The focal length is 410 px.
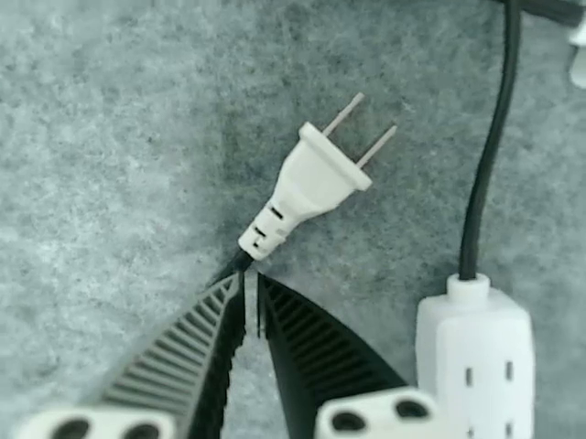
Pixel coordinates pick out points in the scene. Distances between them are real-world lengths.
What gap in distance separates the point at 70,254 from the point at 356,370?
0.307 feet

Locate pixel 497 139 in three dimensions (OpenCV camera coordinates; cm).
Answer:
(5.6, -2.2, 11.3)

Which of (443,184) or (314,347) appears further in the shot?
(443,184)

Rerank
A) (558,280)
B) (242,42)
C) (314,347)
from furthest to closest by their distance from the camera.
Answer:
(558,280) > (242,42) > (314,347)

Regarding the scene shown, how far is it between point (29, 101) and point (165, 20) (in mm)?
44

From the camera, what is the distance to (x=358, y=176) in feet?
0.358

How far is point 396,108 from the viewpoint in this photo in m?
0.118

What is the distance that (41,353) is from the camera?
136 millimetres

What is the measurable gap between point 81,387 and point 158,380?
76 mm

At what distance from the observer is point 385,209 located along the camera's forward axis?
12.6cm

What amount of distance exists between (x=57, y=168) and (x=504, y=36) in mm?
130

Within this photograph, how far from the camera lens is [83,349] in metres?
0.135

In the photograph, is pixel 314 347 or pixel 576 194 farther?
pixel 576 194

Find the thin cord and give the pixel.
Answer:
[236,265]

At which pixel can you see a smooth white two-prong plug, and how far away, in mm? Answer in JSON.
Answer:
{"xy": [311, 183], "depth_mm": 110}

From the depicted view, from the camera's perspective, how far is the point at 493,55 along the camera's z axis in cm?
11.5

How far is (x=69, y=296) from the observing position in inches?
5.14

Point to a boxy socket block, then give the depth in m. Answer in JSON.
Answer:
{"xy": [476, 351], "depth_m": 0.118}

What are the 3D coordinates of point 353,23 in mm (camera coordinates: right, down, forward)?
(17, -53, 113)

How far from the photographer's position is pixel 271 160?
0.121 m
